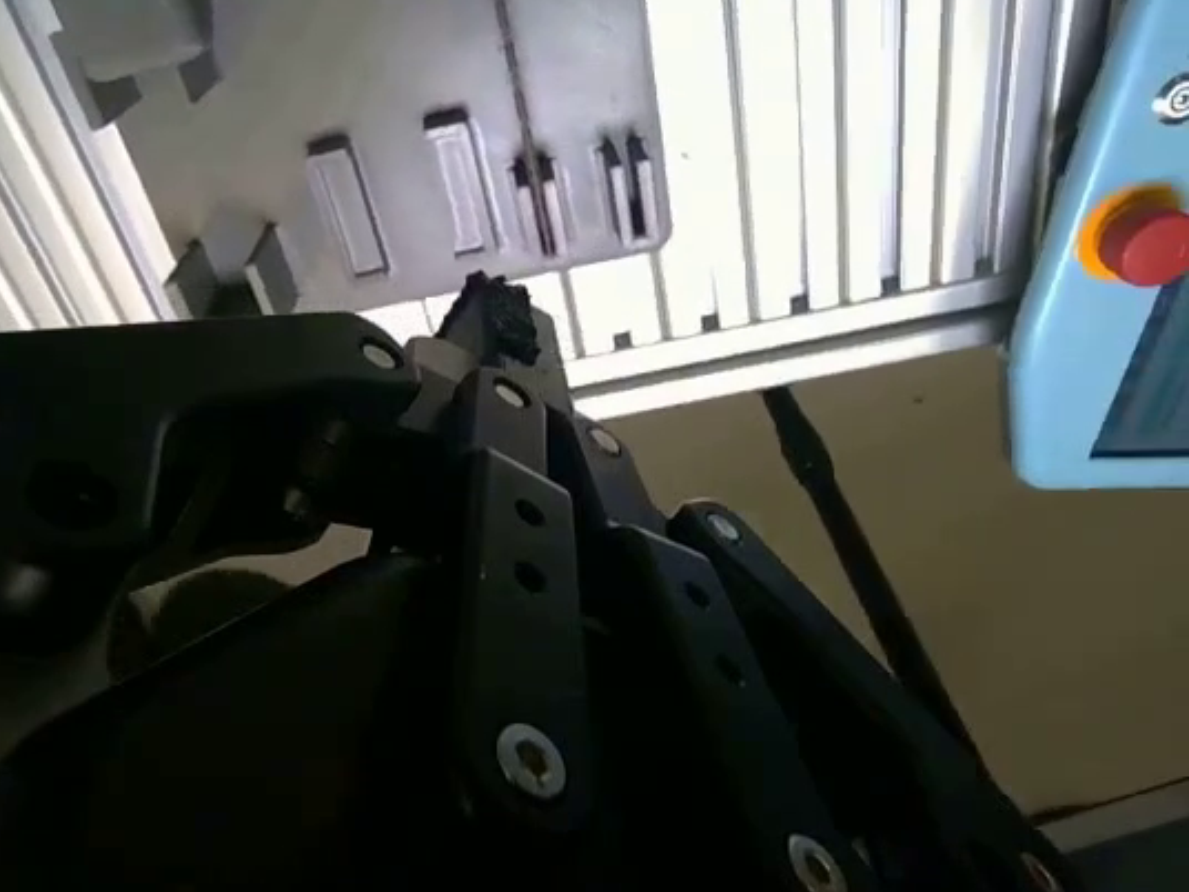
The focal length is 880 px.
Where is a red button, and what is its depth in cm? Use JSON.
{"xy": [1141, 240], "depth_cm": 30.9}
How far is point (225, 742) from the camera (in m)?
0.06
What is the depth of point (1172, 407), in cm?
36.8
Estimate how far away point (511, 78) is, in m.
0.33
